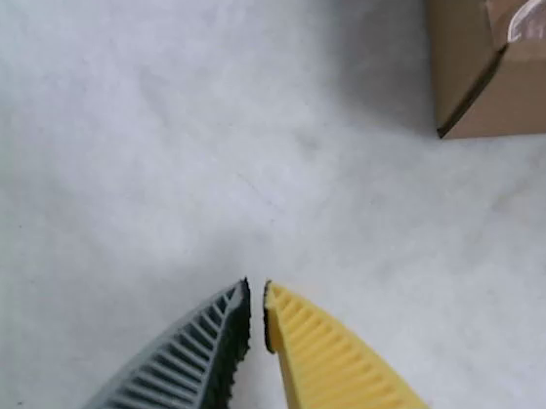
Let me know whether the spot at <331, 404> is farther from the camera than 4.8 cm.
1. No 2. Yes
Answer: 2
Camera-to-spot at <239, 135> range?
1. 30.5 cm 2. 49.4 cm 3. 18.8 cm
Answer: 3
Let me know the depth of the spot at <112, 241>.
1. 39.5 cm 2. 18.4 cm
Answer: 2
Along the viewing direction, how far away is the spot at <449, 279>?
1. 16.7 cm 2. 30.5 cm
Answer: 1
